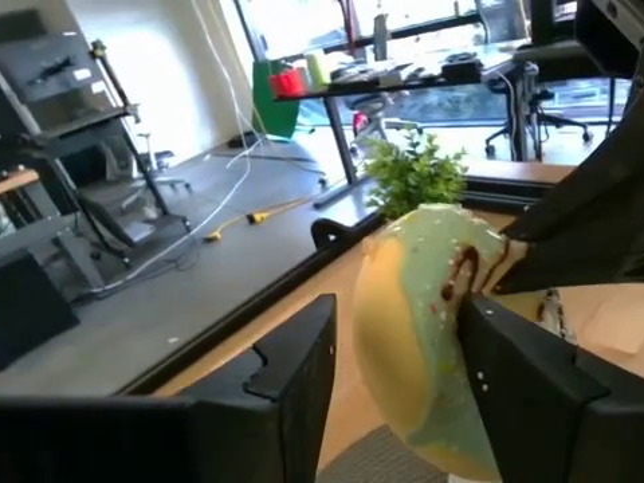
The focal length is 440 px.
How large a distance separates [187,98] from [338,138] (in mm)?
2477

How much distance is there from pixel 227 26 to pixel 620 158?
5.637m

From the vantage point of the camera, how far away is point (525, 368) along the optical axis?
69mm

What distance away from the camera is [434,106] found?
401.7 centimetres

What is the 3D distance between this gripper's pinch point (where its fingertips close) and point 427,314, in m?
0.009

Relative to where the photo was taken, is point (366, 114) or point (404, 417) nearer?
point (404, 417)

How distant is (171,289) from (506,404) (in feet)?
9.796

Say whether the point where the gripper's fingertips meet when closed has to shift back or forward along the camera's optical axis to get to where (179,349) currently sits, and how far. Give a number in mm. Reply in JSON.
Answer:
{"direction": "forward", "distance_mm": 426}

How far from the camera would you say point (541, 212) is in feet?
0.425

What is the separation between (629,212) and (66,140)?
379.3 centimetres

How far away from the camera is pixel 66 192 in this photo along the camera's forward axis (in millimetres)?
3207

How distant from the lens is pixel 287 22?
4865 millimetres

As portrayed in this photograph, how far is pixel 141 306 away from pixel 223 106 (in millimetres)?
3467

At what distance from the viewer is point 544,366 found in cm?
6.7

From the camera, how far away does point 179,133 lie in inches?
206.46

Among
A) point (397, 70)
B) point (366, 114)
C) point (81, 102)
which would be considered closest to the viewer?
point (397, 70)

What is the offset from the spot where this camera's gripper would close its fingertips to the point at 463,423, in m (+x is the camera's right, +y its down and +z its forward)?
(0.019, 0.028, 0.003)

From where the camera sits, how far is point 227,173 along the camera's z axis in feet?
16.892

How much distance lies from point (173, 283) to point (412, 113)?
2.789m

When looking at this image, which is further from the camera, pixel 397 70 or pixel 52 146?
pixel 52 146

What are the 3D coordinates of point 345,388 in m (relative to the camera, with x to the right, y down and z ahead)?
(0.023, 0.141, 0.413)

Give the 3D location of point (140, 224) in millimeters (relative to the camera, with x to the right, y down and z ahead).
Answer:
(-1620, -150, 4027)

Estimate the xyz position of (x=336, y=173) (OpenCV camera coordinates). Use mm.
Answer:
(143, -640, 4125)

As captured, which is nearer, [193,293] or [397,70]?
[397,70]

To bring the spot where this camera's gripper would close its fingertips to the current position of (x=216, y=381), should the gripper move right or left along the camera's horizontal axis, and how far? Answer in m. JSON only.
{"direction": "left", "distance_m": 0.034}

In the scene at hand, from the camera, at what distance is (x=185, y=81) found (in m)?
5.186

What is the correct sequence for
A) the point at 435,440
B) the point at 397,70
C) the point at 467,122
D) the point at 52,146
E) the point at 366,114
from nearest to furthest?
the point at 435,440, the point at 397,70, the point at 52,146, the point at 467,122, the point at 366,114
